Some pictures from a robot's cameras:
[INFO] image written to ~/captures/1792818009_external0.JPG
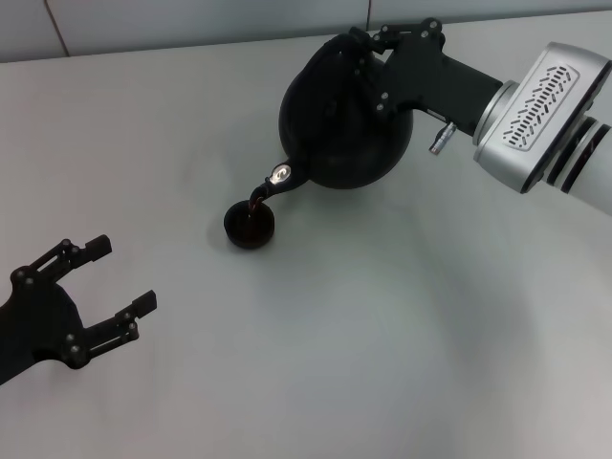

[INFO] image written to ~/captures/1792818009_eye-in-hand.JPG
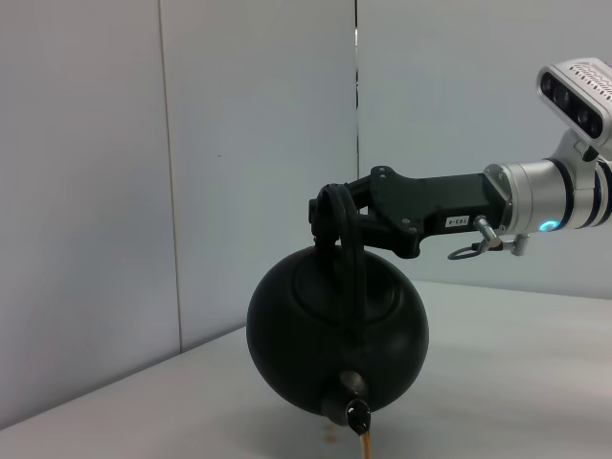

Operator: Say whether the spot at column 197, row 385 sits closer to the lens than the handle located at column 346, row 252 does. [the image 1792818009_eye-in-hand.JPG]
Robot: No
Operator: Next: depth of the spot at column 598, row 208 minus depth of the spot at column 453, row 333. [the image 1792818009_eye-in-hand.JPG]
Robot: Approx. -24.0cm
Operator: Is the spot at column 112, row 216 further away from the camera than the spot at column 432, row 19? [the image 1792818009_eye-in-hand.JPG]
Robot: No
